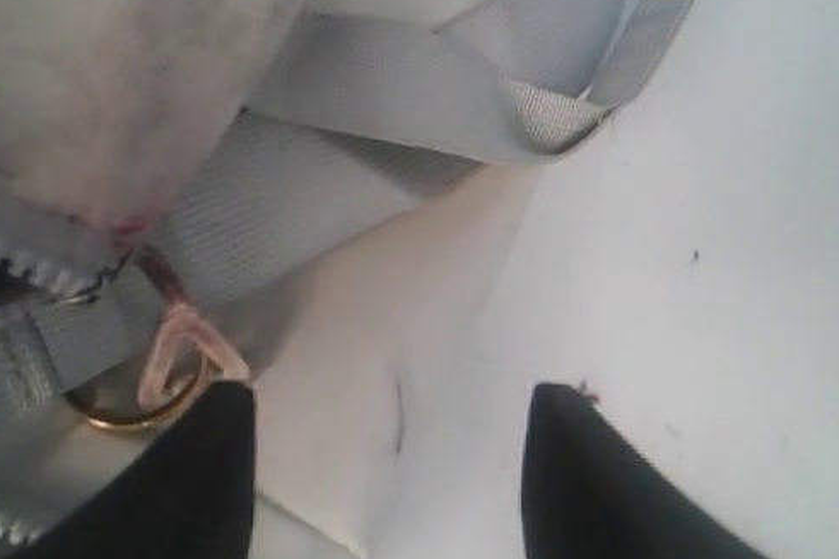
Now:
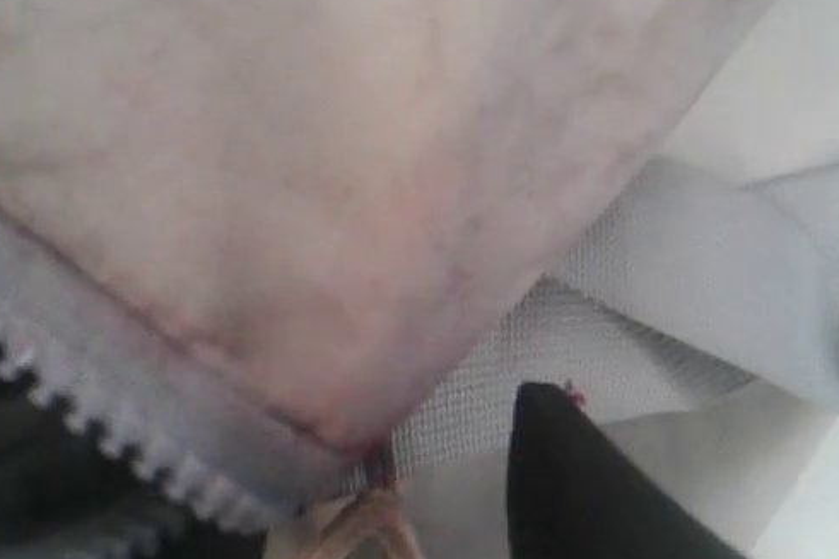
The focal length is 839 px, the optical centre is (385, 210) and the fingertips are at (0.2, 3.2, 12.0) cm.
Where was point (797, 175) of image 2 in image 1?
[468, 11]
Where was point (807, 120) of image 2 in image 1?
out of view
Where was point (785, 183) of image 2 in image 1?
[465, 16]
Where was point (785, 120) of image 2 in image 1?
out of view
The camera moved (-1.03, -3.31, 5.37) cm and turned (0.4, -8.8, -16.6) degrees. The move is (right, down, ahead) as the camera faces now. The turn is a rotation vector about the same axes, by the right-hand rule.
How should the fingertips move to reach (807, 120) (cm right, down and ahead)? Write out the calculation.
Same point in image 1: out of view, so can't triangulate
Estimated depth ≈ 17.6 cm
Right of the camera = (x − centre x) × depth ÷ focal length = (807 − 385) × 17.6 ÷ 839 = 8.9 cm
Down from the camera = (y − centre y) × depth ÷ focal length = (120 − 210) × 17.6 ÷ 839 = -1.9 cm
Offset = (right, down, depth) − fingertips = (8.9, -1.9, 17.6) − (0.2, 3.2, 12.0) = (8.7, -5.1, 5.6) cm
Between the fingers? no
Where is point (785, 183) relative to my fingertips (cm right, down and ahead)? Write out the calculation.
Same point in image 1: (465, 16)
Lens distortion: small
Without the rotation = (465, 16) rotated by (-0.4, 8.8, 16.6) degrees = (650, 67)
Disparity in x = 650 − 785 = -135 px
Pixels from centre = 650 − 385 = 265 px
Depth = (focal length × move right − pixels from centre × move ahead) ÷ disparity = (839 × (-1.03) − 265 × 5.37) ÷ (-135) = (-864.17 − 1423.05) ÷ (-135) = -2287.22 ÷ (-135) = 16.9 cm
Right of the camera = (x − centre x) × depth ÷ focal length = (785 − 385) × 16.9 ÷ 839 = 8.1 cm
Down from the camera = (y − centre y) × depth ÷ focal length = (183 − 210) × 16.9 ÷ 839 = -0.5 cm
Offset = (right, down, depth) − fingertips = (8.1, -0.5, 16.9) − (0.2, 3.2, 12.0) = (7.9, -3.7, 4.9) cm
Between the fingers? no
